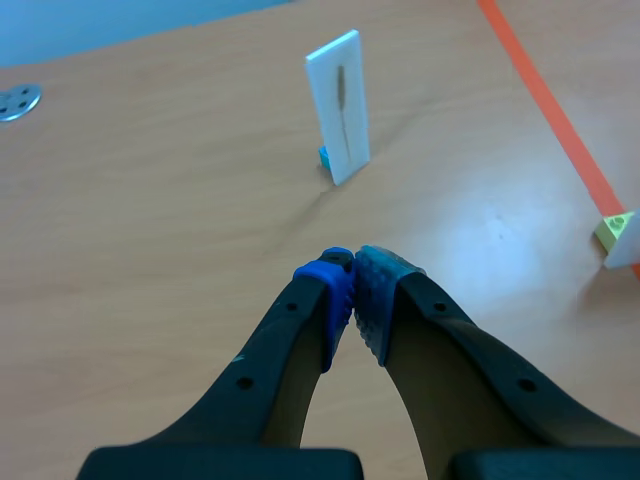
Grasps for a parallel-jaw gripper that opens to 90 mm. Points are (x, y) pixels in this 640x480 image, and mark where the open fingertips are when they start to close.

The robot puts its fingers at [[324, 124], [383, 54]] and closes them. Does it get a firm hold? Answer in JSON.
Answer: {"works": false, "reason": "slips"}

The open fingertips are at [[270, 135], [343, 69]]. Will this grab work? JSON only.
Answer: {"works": false, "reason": "finger_hits_object"}

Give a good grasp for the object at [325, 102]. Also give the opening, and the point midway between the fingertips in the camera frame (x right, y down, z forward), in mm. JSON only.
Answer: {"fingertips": [[295, 107], [376, 51]], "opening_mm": 84, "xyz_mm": [11, -134, 309]}

